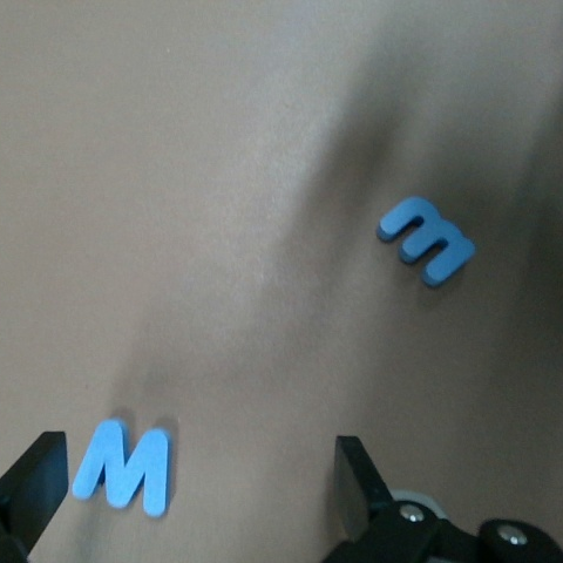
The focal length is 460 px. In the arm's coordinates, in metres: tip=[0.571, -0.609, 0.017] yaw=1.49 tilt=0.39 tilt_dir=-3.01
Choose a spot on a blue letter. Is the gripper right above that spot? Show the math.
Blue letter: pixel (104, 463)
Where the gripper would land: (209, 454)
Offset right in the picture ≈ -0.042 m
Offset up in the picture ≈ -0.003 m
Picture right, in the arm's axes = (cos(yaw), sin(yaw)) = (cos(1.49), sin(1.49)) = (0.081, 0.997)
Picture up, in the arm's axes = (-sin(yaw), cos(yaw)) = (-0.997, 0.081)
Move = offset right × picture right + offset up × picture up = -0.042 × (0.081, 0.997) + (-0.003) × (-0.997, 0.081) = (0.000, -0.042) m
Target = tip + move = (0.571, -0.609) + (0.000, -0.042) = (0.571, -0.651) m
Length of the move = √(0.000² + (-0.042)²) = 0.042 m
Lined up (within 0.02 m)? 0.042 ≥ 0.02, so no
